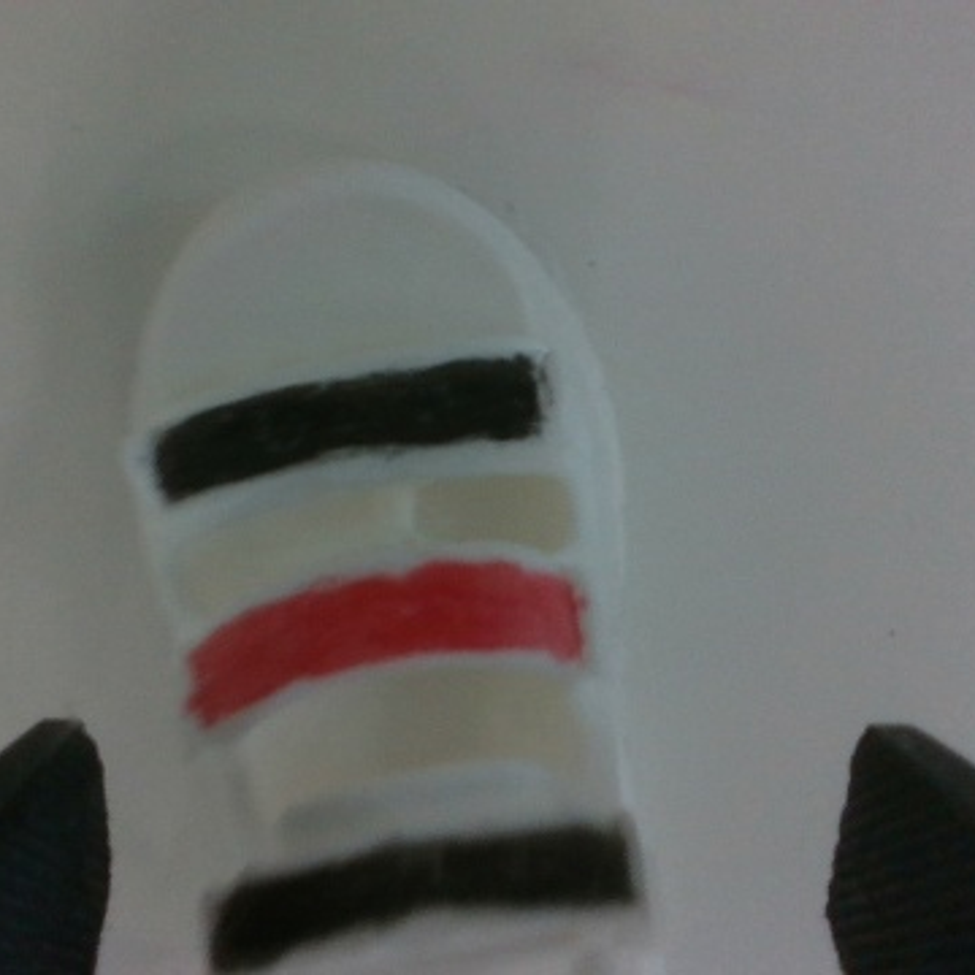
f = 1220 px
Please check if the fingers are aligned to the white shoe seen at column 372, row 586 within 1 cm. No.
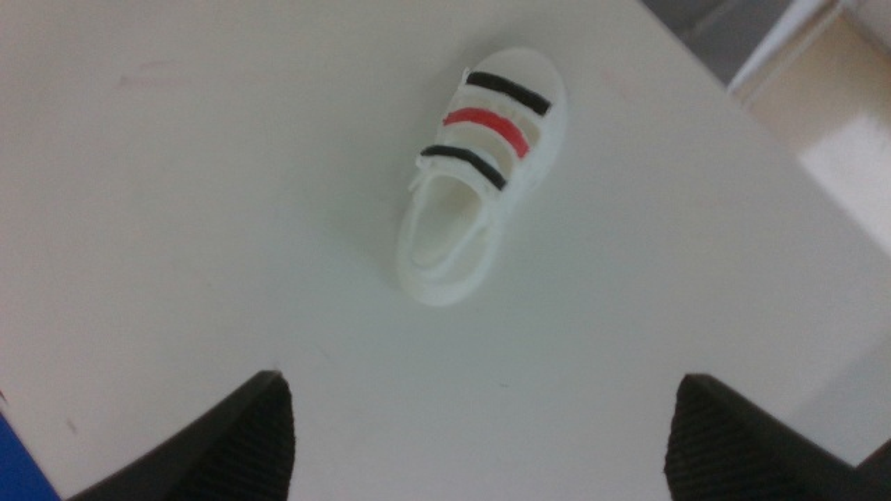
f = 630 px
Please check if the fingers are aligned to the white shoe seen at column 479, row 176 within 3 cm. Yes.
